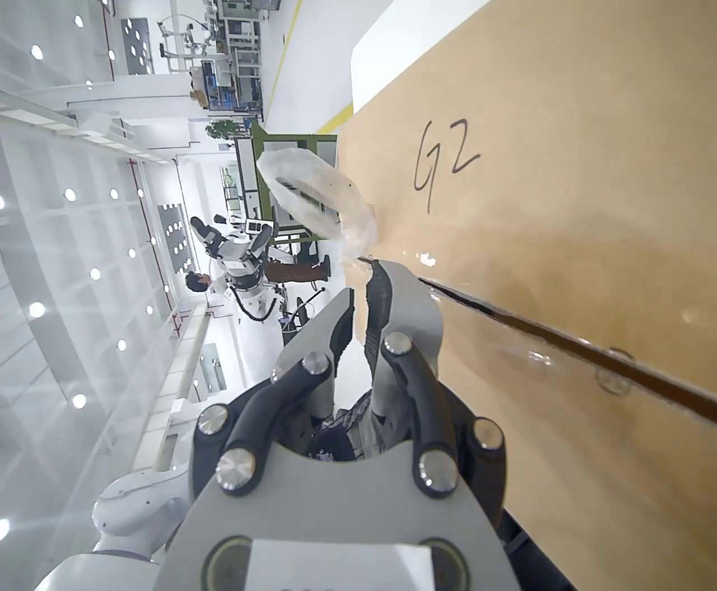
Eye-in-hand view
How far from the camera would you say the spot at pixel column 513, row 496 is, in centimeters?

About 11.9 cm from the camera.

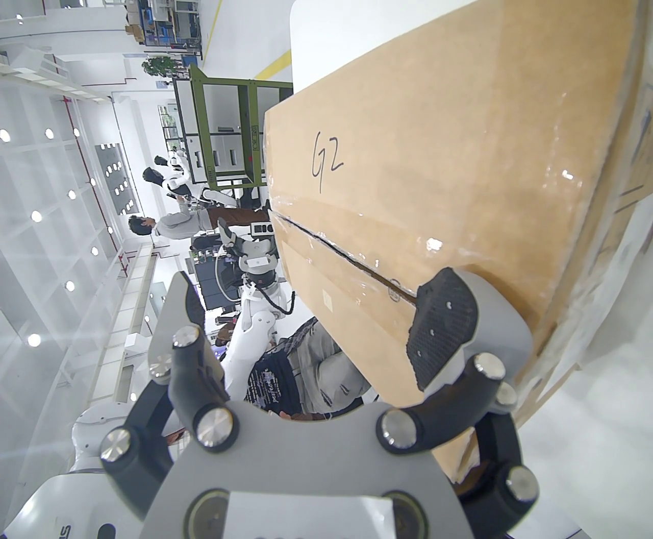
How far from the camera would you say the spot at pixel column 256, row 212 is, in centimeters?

About 323.5 cm from the camera.

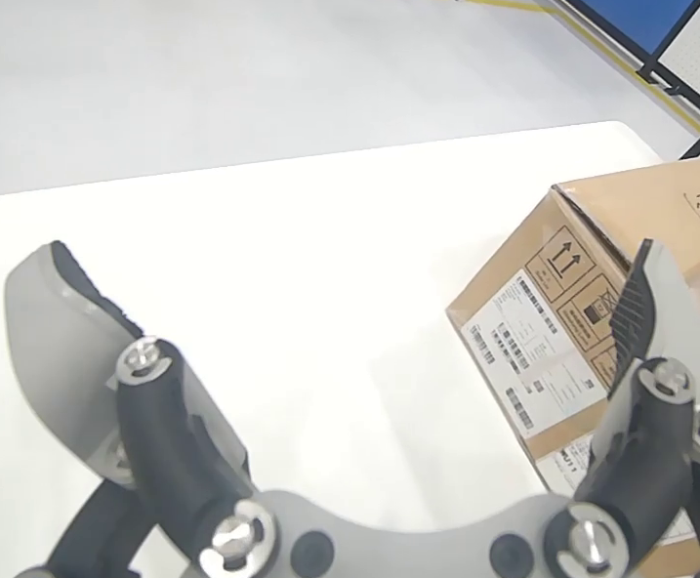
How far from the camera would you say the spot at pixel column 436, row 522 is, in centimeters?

About 31.8 cm from the camera.

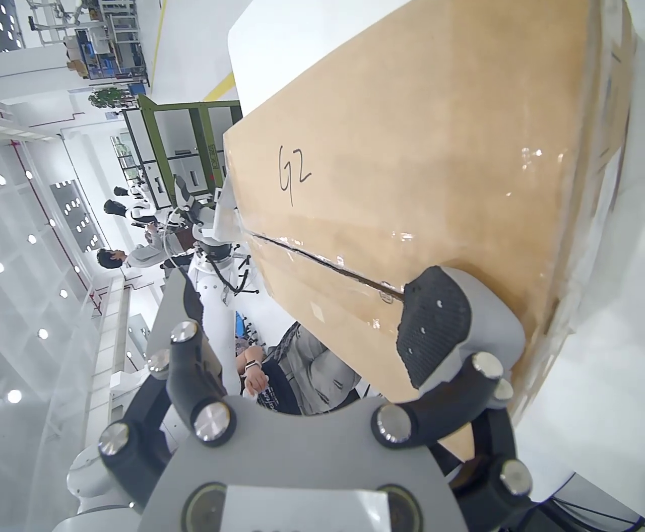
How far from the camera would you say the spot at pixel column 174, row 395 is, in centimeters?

About 6.5 cm from the camera.

